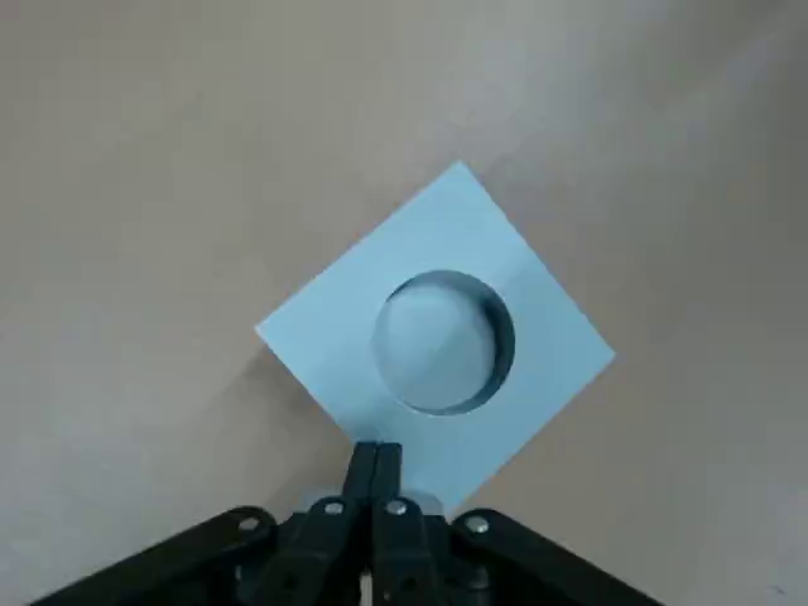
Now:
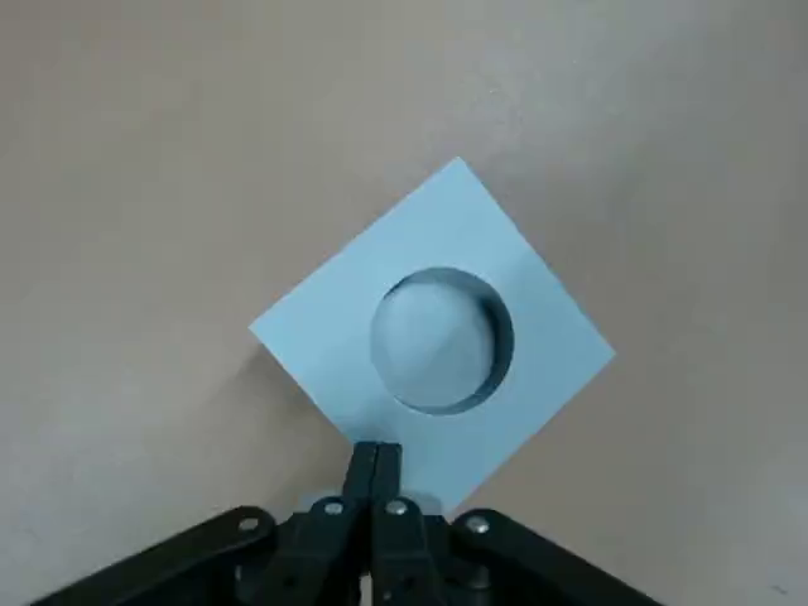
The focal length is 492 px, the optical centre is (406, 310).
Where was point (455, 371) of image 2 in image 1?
[456, 373]
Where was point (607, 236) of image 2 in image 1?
[607, 239]
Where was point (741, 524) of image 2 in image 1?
[741, 525]
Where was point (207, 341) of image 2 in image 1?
[211, 343]
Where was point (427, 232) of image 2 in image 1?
[429, 236]
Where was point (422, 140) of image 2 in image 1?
[423, 145]
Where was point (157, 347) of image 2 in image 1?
[161, 349]
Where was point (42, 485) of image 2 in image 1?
[47, 486]
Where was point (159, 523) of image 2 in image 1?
[163, 524]
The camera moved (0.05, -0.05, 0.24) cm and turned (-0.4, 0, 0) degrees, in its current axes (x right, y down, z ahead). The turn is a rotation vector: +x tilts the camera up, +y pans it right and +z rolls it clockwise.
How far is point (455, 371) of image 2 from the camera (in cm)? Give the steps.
Same point in image 1: (456, 373)
Lens distortion: small
With the camera's turn undone = (456, 373) rotated by (0.4, 0, 0) degrees = (456, 370)
Shift in x = 456 - 455 = 1 px, too small to triangulate
Depth by eye ~ 17.6 cm
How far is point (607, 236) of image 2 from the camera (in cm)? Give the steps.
Same point in image 1: (607, 239)
Lens distortion: small
With the camera's turn undone = (607, 239) rotated by (0.4, 0, 0) degrees = (607, 235)
Shift in y = 235 - 236 = -1 px, too small to triangulate
Depth by eye ~ 25.9 cm
